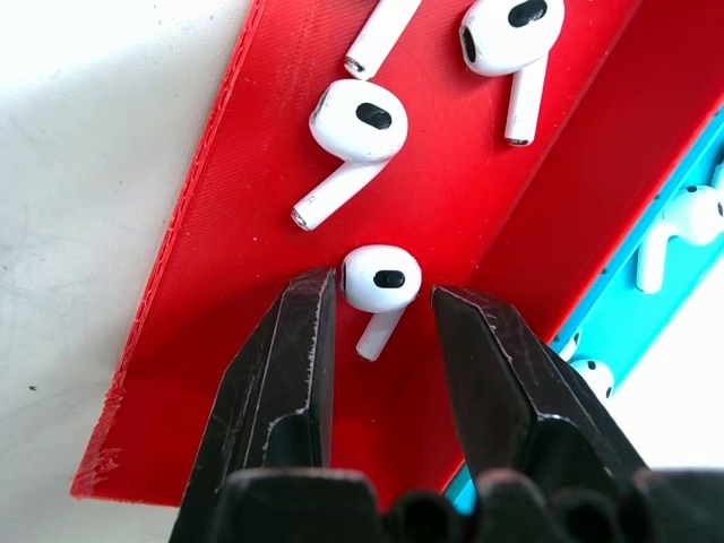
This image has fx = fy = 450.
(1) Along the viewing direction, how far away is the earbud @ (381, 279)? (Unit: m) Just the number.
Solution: 0.097
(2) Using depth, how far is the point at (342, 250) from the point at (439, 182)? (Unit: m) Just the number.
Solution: 0.027
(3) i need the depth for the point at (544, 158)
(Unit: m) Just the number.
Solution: 0.103
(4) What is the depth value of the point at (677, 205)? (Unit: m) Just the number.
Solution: 0.115
